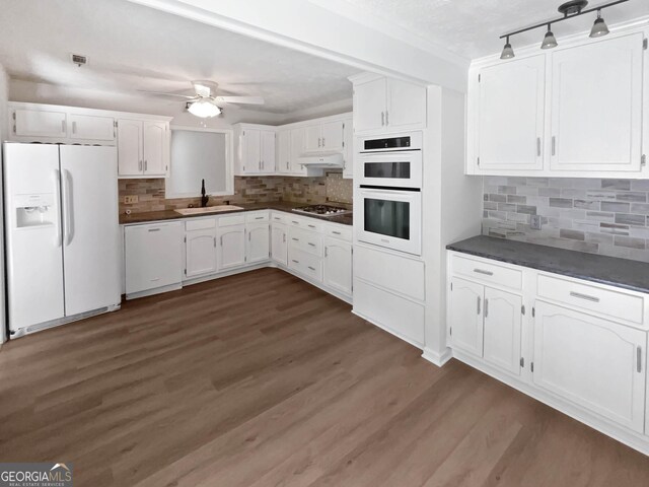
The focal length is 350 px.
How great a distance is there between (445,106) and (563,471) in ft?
7.96

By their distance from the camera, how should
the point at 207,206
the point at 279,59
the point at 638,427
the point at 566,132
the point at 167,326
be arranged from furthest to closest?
the point at 207,206, the point at 167,326, the point at 279,59, the point at 566,132, the point at 638,427

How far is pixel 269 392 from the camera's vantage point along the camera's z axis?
2.51 m

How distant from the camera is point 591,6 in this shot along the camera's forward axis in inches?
76.0

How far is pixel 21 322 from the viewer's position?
10.8ft

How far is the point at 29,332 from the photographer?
11.1 ft

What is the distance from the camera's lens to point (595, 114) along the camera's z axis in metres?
2.23

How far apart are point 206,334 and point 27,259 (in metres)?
1.79

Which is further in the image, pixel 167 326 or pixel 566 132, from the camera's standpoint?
pixel 167 326

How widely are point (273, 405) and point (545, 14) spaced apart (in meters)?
2.93

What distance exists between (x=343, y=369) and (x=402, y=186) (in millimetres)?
1609

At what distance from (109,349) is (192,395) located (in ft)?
3.78

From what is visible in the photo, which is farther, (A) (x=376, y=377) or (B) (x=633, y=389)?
(A) (x=376, y=377)

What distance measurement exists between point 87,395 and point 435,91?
336cm

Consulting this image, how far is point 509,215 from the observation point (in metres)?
3.06

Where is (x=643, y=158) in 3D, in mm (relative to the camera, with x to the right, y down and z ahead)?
(1896, -503, 2080)

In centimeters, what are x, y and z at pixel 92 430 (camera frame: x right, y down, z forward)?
(-140, 113, 212)

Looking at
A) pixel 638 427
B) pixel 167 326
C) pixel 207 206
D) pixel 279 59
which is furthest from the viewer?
pixel 207 206

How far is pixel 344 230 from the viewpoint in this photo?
158 inches

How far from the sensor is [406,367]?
2801 millimetres

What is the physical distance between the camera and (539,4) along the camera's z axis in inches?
75.0

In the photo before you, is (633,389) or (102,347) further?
(102,347)

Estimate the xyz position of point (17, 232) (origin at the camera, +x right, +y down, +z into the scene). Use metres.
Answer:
(-2.80, -0.10, 3.19)
